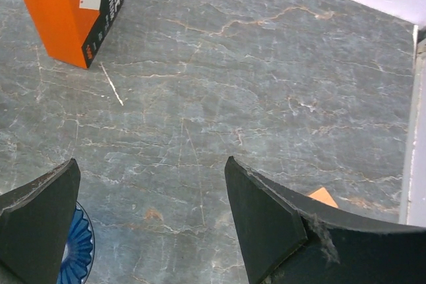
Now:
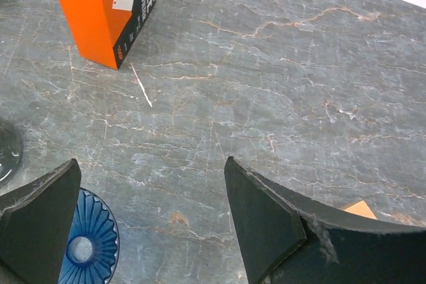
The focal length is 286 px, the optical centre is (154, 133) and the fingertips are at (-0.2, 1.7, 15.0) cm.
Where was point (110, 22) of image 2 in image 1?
[78, 21]
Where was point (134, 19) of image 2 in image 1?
[103, 18]
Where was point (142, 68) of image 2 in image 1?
[112, 67]
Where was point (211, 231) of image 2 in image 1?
[185, 225]
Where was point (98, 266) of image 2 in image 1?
[74, 266]
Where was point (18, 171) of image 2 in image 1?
out of view
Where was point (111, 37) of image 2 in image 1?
[79, 36]
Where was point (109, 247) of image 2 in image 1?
[85, 246]
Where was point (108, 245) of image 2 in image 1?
[83, 244]
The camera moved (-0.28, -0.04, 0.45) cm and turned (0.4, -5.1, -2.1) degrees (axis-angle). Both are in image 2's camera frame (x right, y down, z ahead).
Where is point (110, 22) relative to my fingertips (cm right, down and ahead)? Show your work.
Same point in image 1: (78, 21)
Lens distortion: small
Without the rotation = (78, 21) rotated by (-0.4, 5.1, 2.1) degrees = (109, 23)
Disparity in x = 109 - 110 = -1 px, too small to triangulate
Estimated depth ~ 29.4 cm
Right of the camera = (x - centre x) * depth / focal length = (110 - 154) * 29.4 / 286 = -4.5 cm
Down from the camera = (y - centre y) * depth / focal length = (22 - 133) * 29.4 / 286 = -11.4 cm
From the fingertips = (right, down, depth) - fingertips = (-4.5, -11.4, 29.4) - (-0.2, 1.7, 15.0) = (-4.3, -13.1, 14.4) cm
Between the fingers? no
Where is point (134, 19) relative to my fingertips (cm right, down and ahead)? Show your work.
Same point in image 1: (103, 18)
Lens distortion: small
Without the rotation = (103, 18) rotated by (-0.4, 5.1, 2.1) degrees = (133, 20)
Disparity in x = 133 - 134 = -1 px, too small to triangulate
Estimated depth ~ 35.7 cm
Right of the camera = (x - centre x) * depth / focal length = (134 - 154) * 35.7 / 286 = -2.5 cm
Down from the camera = (y - centre y) * depth / focal length = (19 - 133) * 35.7 / 286 = -14.2 cm
From the fingertips = (right, down, depth) - fingertips = (-2.5, -14.2, 35.7) - (-0.2, 1.7, 15.0) = (-2.3, -15.9, 20.7) cm
Between the fingers? no
